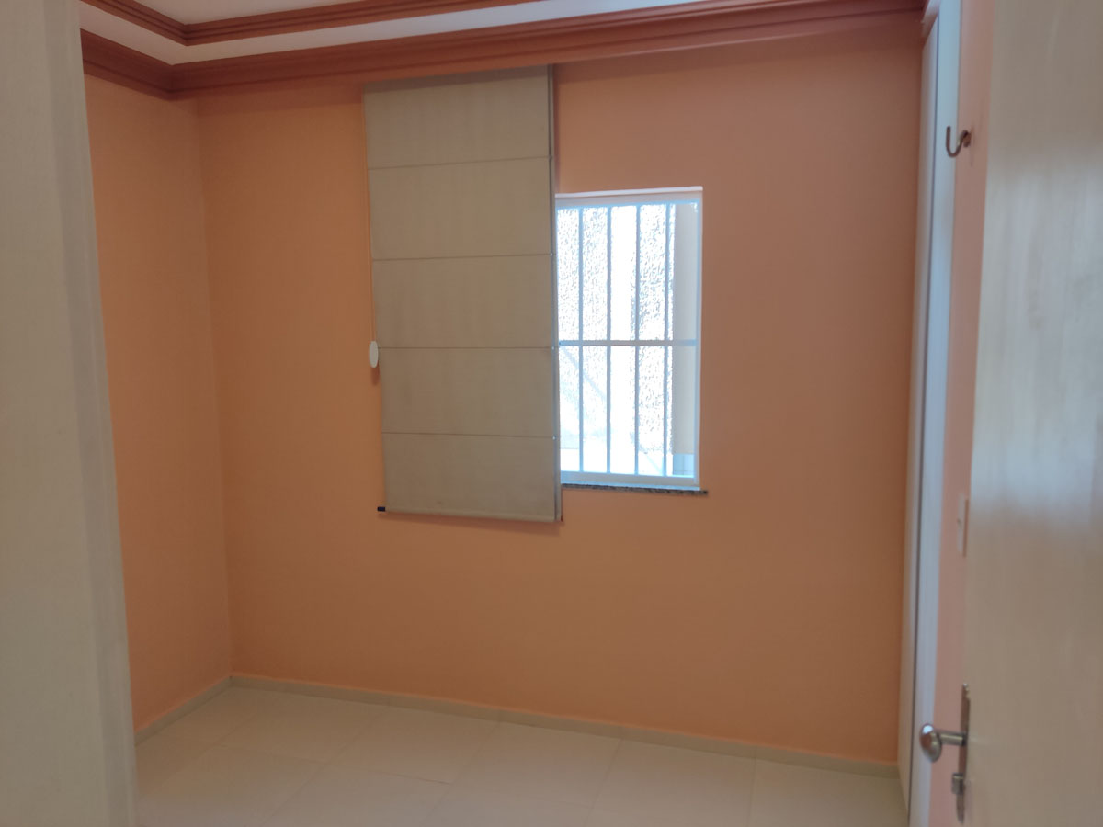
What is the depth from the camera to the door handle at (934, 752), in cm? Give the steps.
Edges: (967, 684), (959, 823)
True size across the view ≈ 17.3 cm
Size in pixels = √((967 - 959)² + (823 - 684)²) = 139 px
Focal length ≈ 800 px
Depth = focal length · true size / size in pixels = 800 · 17.3 / 139 = 99.6 cm
